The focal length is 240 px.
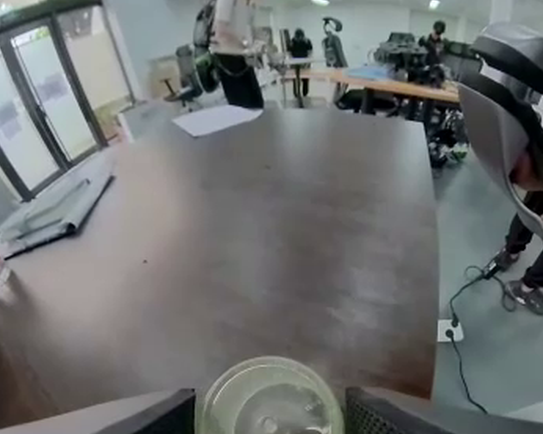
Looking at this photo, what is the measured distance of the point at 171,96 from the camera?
3431 mm

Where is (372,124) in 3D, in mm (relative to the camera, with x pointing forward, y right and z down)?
(581, 250, -240)

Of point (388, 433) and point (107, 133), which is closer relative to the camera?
point (388, 433)

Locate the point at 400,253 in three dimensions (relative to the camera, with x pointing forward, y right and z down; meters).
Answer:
(0.245, 0.144, 0.035)

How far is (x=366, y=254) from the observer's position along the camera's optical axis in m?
0.247

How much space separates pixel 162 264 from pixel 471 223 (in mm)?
2093

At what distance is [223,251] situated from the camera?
0.268 m

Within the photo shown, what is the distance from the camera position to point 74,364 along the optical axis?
16.6 cm

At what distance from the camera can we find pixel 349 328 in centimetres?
18.1

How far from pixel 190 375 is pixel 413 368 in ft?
0.600

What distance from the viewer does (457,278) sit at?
1163 mm

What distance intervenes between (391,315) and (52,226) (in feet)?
1.778

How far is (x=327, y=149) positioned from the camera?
46.4 centimetres

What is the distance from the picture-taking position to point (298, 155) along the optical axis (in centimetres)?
44.9

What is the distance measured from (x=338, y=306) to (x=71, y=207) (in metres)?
0.484

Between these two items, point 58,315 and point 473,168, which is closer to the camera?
point 58,315

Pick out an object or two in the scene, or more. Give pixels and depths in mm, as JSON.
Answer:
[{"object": "bench", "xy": [236, 221], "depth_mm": 310}]
